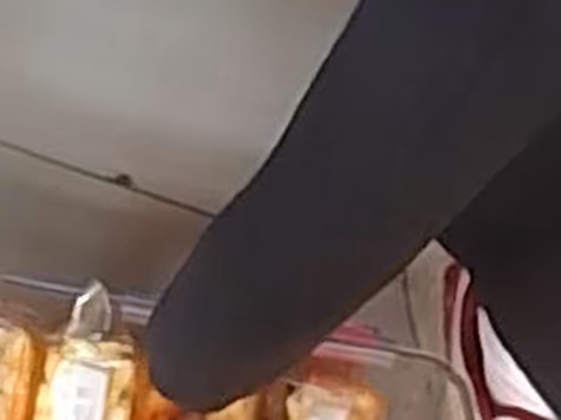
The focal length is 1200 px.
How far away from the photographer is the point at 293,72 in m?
0.610

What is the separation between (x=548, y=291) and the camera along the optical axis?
33.0 centimetres

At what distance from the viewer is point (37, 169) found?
54.5 centimetres

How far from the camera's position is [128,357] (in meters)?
0.418

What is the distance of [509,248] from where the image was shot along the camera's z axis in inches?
12.91

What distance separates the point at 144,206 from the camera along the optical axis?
0.550m

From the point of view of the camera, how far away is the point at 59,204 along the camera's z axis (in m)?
0.539

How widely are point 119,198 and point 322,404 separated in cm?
17.6

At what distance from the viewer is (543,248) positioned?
1.030 ft

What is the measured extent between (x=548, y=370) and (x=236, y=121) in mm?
272

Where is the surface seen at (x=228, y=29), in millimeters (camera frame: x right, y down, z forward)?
(-26, -91, 607)

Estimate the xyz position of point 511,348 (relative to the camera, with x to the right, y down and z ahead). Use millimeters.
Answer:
(74, 45, 389)

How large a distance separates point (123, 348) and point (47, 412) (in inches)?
1.33

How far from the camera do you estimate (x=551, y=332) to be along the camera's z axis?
0.350 m

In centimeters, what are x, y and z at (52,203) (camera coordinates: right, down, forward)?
(-10.3, -0.3, 53.7)
